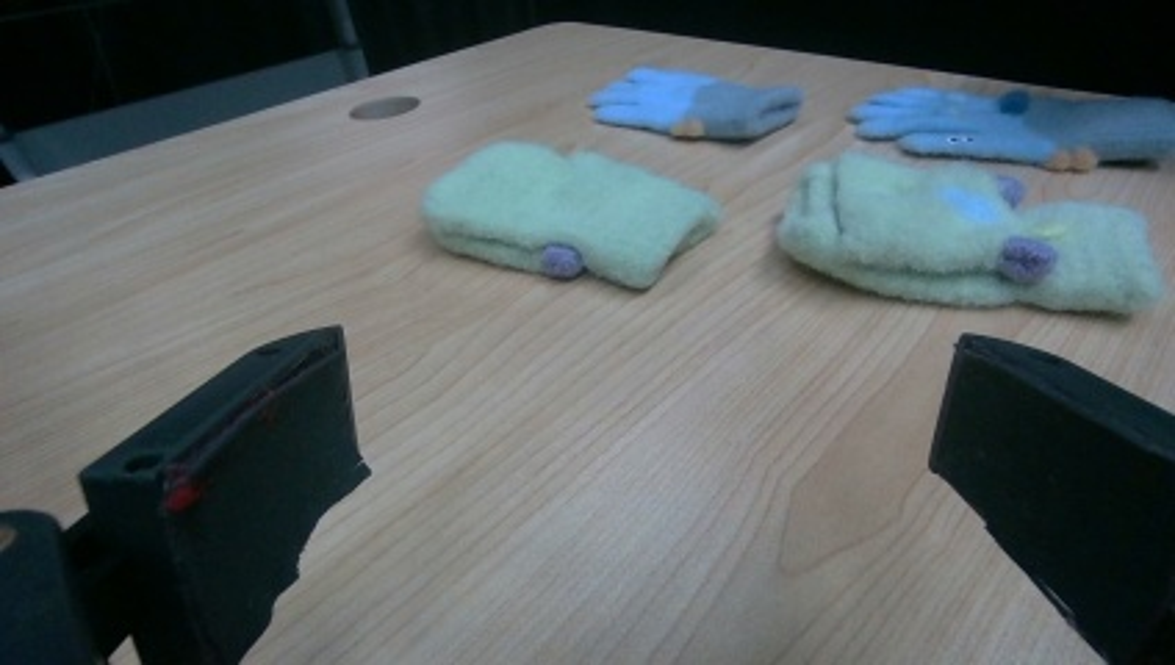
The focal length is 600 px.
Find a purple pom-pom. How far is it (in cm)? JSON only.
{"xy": [1026, 256], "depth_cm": 19.0}
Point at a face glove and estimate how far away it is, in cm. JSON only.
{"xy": [915, 234], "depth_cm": 19.8}
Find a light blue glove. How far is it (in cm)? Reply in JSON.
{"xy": [688, 103], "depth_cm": 34.8}
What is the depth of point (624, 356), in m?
0.20
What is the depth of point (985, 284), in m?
0.20
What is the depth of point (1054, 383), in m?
0.07
